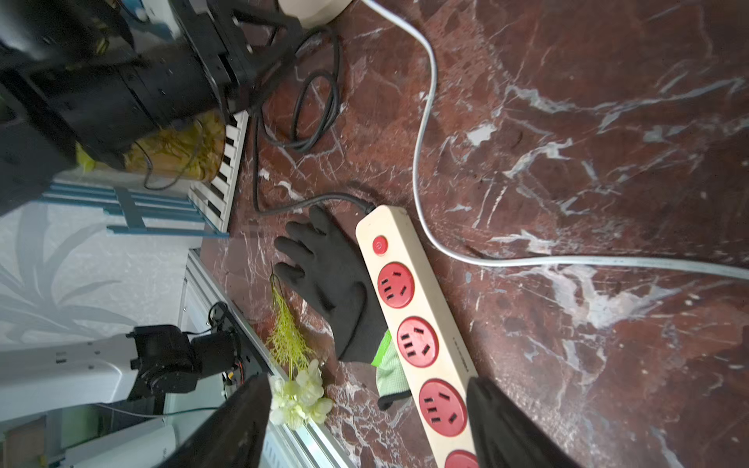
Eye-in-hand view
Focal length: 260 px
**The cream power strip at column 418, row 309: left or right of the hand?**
Right!

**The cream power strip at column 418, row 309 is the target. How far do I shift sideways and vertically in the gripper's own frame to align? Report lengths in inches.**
Move 1.6 inches to the right and 2.1 inches down.

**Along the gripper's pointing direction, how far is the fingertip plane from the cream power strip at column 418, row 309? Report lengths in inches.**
The cream power strip at column 418, row 309 is 4.0 inches ahead.

